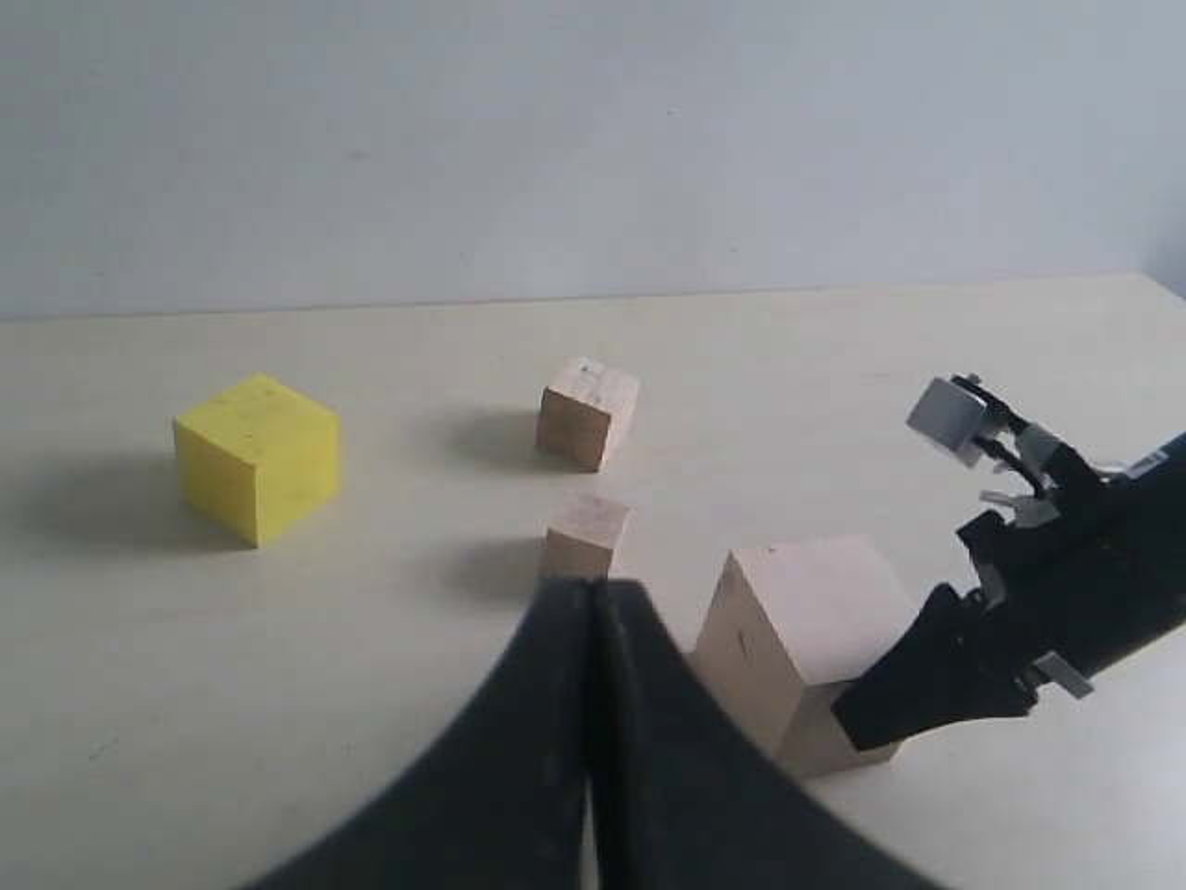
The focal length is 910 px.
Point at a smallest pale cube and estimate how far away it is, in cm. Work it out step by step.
Location: (582, 538)
Edge pixels: (549, 530), (614, 551)
Apparent size = √((614 - 549)² + (551 - 530)²) = 68 px
Actual size ≈ 3.7 cm
Distance from the camera = focal length × actual size / apparent size = 910 × 3.7 / 68 = 49.5 cm
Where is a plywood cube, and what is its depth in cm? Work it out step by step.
Location: (586, 406)
Edge pixels: (566, 456), (605, 366)
Apparent size = √((605 - 566)² + (456 - 366)²) = 98 px
Actual size ≈ 6.5 cm
Distance from the camera = focal length × actual size / apparent size = 910 × 6.5 / 98 = 60.4 cm
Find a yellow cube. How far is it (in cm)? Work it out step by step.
Location: (256, 445)
Edge pixels: (185, 500), (335, 415)
Apparent size = √((335 - 185)² + (500 - 415)²) = 172 px
Actual size ≈ 9.5 cm
Distance from the camera = focal length × actual size / apparent size = 910 × 9.5 / 172 = 50.3 cm
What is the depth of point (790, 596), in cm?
42.7
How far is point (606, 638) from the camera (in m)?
0.10
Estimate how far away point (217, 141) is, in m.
0.59
